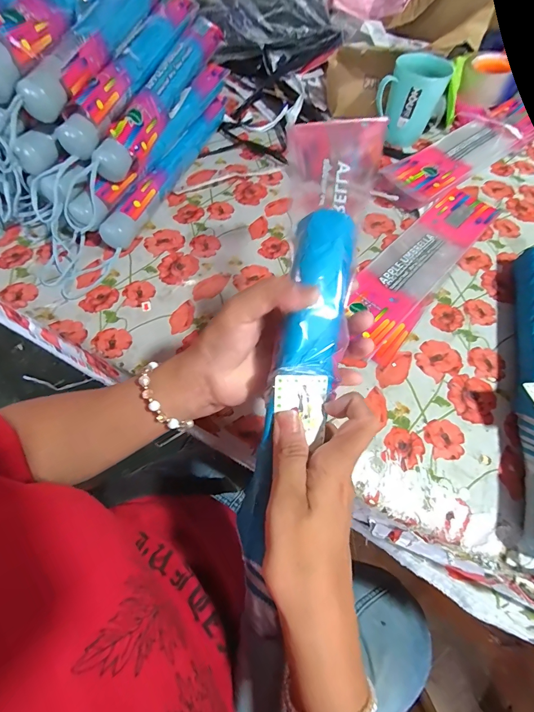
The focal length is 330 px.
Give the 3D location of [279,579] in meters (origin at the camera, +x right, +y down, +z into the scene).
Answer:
(0.006, 0.117, 0.173)

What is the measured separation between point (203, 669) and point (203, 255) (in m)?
0.39

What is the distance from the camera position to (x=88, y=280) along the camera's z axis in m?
0.40

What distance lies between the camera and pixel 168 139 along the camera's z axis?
452 mm

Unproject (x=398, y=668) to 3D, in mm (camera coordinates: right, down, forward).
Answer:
(141, 335, 355)

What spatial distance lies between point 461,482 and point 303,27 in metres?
0.82

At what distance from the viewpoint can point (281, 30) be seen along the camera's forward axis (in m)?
0.63

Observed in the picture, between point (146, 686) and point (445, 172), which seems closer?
point (146, 686)

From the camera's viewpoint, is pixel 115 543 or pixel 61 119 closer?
pixel 115 543

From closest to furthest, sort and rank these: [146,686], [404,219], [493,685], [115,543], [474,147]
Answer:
[146,686] → [115,543] → [404,219] → [474,147] → [493,685]

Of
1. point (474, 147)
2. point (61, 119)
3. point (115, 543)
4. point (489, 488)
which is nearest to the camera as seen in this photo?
point (115, 543)

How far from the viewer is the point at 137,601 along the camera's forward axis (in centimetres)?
17.2

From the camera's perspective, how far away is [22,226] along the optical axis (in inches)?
16.83

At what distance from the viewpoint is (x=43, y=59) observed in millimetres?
343

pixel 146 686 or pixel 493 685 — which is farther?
pixel 493 685

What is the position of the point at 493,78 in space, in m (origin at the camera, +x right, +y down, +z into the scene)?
(0.406, -0.497, 0.594)

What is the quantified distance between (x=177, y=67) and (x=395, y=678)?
0.78 metres

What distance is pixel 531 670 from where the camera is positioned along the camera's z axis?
2.599 ft

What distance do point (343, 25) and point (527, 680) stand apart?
1508 millimetres

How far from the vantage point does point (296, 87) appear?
586 millimetres

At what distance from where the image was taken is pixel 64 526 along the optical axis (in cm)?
17.7

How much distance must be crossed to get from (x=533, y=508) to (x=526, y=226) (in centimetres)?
40.3

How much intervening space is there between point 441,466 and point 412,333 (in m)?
0.14
